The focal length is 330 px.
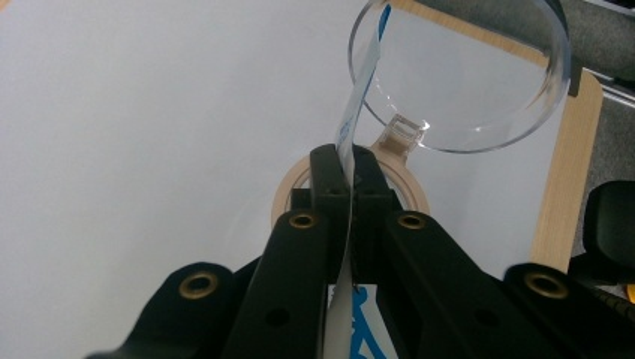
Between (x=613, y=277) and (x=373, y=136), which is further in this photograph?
(x=613, y=277)

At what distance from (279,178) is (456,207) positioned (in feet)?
0.478

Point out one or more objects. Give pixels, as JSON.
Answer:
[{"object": "clear round lid", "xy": [457, 74]}, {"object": "tan ring", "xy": [409, 192]}, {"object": "bag", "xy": [360, 87]}]

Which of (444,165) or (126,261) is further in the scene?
(444,165)

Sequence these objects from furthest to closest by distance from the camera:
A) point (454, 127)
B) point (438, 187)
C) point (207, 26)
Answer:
1. point (207, 26)
2. point (438, 187)
3. point (454, 127)

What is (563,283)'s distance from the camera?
6.1 cm

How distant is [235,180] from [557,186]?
28.2 cm

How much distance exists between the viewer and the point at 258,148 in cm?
26.9

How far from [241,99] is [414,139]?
173mm

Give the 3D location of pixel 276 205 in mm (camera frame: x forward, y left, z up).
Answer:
(161, 20, -13)

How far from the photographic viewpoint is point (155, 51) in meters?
0.290

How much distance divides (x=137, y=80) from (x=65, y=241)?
0.142 meters

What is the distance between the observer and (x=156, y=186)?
254mm

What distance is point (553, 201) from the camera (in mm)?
283

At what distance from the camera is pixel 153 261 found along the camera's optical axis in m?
0.237

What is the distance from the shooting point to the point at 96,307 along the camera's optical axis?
0.739 ft

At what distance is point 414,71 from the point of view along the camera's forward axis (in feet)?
0.985

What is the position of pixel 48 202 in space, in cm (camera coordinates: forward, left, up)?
(24.5, 20.4, -1.8)
